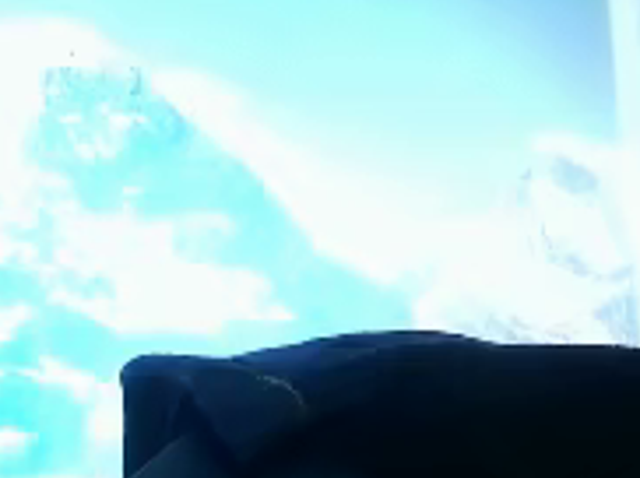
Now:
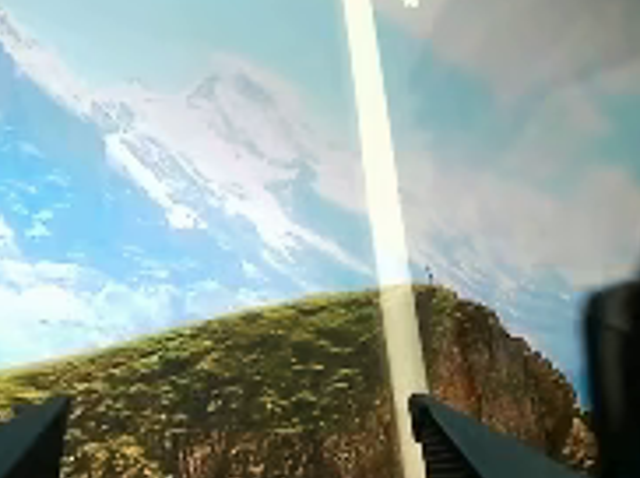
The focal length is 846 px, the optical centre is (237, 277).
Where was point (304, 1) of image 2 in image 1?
out of view
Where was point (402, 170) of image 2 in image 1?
out of view
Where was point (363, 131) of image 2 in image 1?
out of view
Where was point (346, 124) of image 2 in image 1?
out of view
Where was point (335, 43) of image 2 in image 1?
out of view
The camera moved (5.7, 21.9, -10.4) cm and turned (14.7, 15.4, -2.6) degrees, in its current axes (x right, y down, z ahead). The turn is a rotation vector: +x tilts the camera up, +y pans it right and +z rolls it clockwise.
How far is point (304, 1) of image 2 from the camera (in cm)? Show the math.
In image 1: out of view, so can't triangulate
Depth ~ 62.6 cm
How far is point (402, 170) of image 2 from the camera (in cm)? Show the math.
In image 1: out of view, so can't triangulate
Depth ~ 60.3 cm
